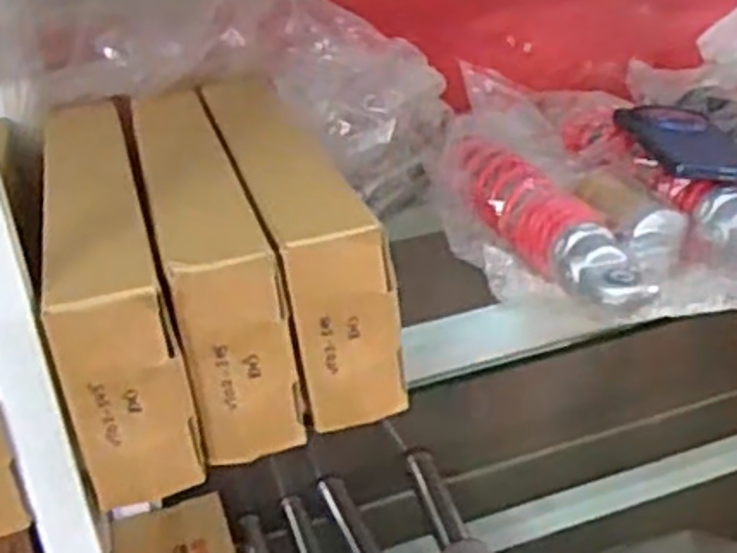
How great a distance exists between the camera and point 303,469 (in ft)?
3.459

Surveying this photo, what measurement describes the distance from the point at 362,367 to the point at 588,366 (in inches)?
24.05

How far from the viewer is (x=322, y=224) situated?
51.2cm

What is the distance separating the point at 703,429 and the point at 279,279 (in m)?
0.767

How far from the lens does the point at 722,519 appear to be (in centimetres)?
114.0

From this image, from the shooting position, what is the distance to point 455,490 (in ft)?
3.439

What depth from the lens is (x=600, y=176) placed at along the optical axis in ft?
2.294

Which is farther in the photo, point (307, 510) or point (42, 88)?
point (307, 510)

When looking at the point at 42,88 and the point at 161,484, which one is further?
the point at 42,88

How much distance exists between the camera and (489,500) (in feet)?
3.435

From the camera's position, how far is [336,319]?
20.20 inches

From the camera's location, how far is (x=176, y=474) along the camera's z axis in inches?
19.70

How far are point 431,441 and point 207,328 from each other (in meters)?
0.627

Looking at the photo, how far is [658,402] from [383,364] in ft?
2.194

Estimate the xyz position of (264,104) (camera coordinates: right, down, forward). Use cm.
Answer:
(-7.3, -12.4, 72.0)

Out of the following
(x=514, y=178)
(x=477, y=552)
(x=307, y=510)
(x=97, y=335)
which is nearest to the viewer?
(x=97, y=335)

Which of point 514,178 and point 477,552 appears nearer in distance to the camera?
point 514,178

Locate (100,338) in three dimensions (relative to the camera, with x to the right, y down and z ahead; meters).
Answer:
(-0.119, 0.028, 0.461)

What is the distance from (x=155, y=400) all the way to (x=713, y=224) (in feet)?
1.200

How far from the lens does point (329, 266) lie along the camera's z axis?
19.76 inches

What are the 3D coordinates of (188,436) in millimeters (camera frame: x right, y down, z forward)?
(-87, 78, 499)

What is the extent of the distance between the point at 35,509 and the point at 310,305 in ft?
0.540

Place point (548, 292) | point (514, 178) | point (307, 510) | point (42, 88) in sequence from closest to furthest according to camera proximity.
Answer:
point (548, 292)
point (514, 178)
point (42, 88)
point (307, 510)
